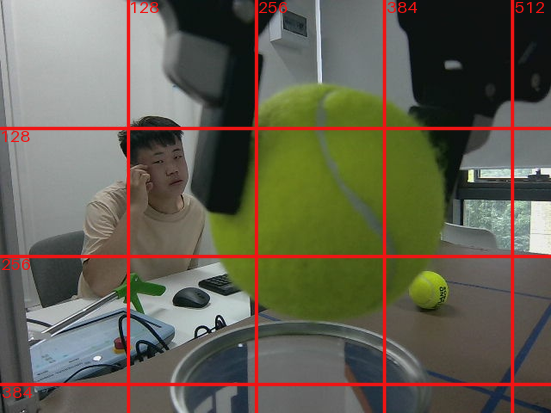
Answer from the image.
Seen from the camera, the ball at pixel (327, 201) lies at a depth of 120 mm.
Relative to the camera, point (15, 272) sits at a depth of 424 mm.
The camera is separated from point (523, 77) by 140 mm.
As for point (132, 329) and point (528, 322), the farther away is point (132, 329).
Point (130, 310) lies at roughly 970 mm from the camera.
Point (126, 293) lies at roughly 941 mm from the camera.
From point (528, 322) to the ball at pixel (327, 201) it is 693 mm.
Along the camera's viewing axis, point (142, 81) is 2543 mm out.
